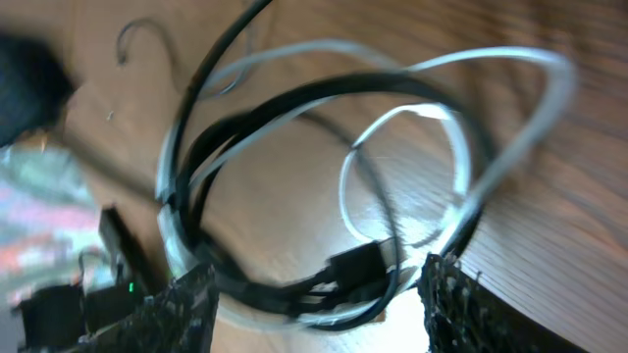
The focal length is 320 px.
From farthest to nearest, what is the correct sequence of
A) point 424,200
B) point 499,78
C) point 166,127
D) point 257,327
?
point 166,127
point 257,327
point 424,200
point 499,78

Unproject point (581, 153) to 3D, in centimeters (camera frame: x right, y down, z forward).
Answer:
(14.0, -1.1, 16.3)

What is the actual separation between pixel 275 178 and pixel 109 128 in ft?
1.510

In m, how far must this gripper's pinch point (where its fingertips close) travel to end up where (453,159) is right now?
0.149

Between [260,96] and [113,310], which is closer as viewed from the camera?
[260,96]

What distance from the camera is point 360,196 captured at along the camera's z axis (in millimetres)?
251

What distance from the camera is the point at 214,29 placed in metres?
0.362

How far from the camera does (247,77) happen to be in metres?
0.329

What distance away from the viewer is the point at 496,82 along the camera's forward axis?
0.186 meters

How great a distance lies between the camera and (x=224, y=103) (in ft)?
1.176

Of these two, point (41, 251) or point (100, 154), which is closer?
point (100, 154)

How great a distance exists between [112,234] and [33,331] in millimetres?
193

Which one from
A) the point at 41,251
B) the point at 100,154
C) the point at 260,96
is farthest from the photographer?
the point at 41,251

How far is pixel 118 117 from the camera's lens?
56.7cm

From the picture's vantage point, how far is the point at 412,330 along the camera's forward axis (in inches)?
9.04

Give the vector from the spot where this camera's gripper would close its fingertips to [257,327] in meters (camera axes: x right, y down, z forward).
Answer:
(-0.058, 0.132, 0.251)

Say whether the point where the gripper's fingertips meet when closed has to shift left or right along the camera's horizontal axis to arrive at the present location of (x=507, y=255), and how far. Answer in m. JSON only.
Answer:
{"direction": "right", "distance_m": 0.117}

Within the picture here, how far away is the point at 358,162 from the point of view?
25.0cm

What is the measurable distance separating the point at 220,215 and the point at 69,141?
65.9 cm

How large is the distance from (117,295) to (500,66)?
21.97 inches

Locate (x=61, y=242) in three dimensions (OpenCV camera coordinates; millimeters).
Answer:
(-768, 209, 969)

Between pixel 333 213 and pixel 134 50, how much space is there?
0.443 meters

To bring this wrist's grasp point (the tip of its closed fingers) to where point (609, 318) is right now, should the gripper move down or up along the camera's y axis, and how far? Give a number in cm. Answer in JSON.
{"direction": "down", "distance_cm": 3.8}

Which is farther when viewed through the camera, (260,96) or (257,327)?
(257,327)

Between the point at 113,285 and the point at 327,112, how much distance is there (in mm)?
451

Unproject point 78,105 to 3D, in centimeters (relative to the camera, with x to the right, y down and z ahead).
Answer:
(-52.5, -15.7, 71.3)

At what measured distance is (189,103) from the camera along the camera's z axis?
0.406 metres
